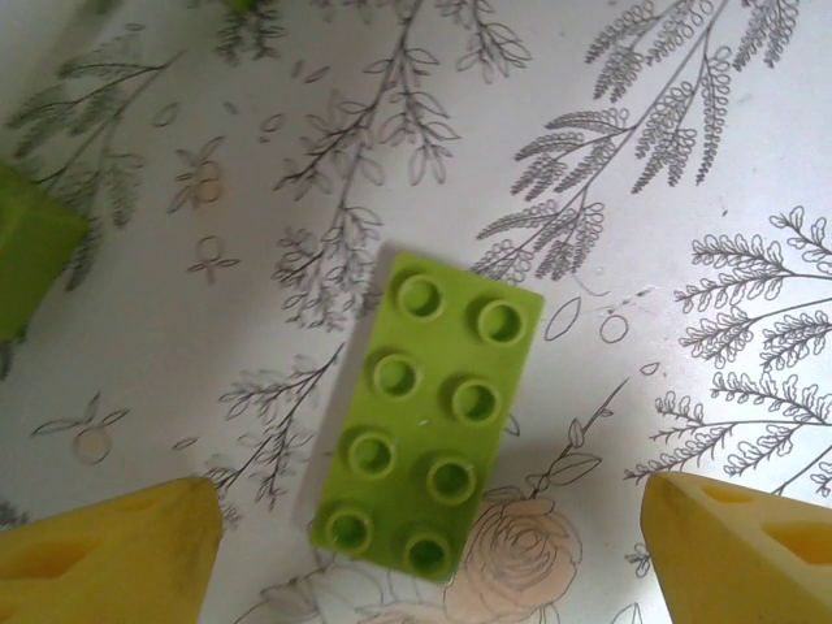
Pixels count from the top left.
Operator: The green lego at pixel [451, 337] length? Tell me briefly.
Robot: Estimated 2.4 inches.
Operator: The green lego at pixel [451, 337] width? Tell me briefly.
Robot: Something like 1.2 inches.
